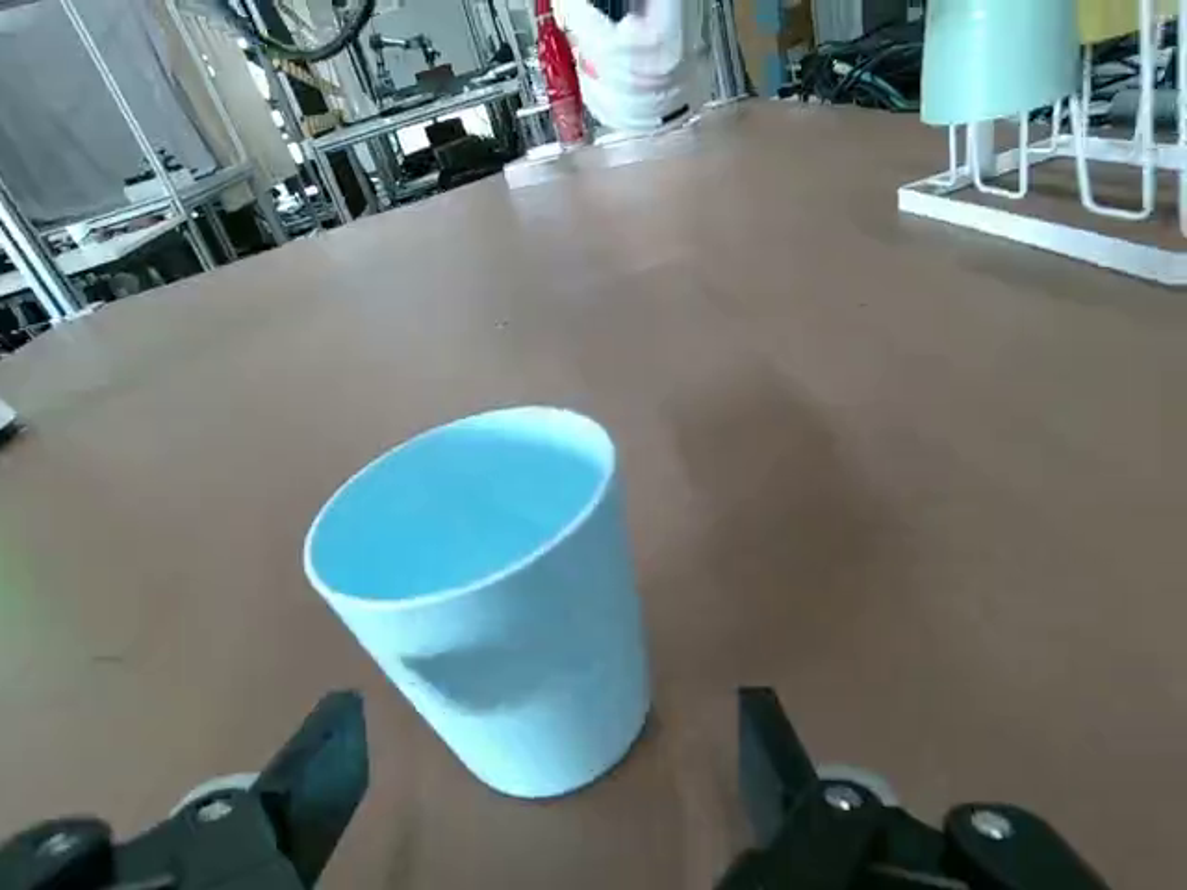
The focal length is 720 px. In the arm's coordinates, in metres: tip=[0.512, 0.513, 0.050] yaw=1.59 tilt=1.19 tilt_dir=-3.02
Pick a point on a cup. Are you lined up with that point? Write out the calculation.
Cup: pixel (472, 555)
Going straight down, the gripper lands at: (556, 699)
Error right in the image ~ -0.027 m
Error up in the image ~ 0.057 m
Image right, in the arm's axes = (cos(yaw), sin(yaw)) = (cos(1.59), sin(1.59)) = (-0.019, 1.000)
Image up, in the arm's axes = (-sin(yaw), cos(yaw)) = (-1.000, -0.019)
Move = error right * image right + error up * image up = -0.027 * (-0.019, 1.000) + 0.057 * (-1.000, -0.019) = (-0.056, -0.028) m
Goal = tip + move = (0.512, 0.513) + (-0.056, -0.028) = (0.456, 0.485) m
Distance to move = sqrt((-0.056)**2 + (-0.028)**2) = 0.063 m
Lined up (within 0.02 m)? 0.063 >= 0.02, so no
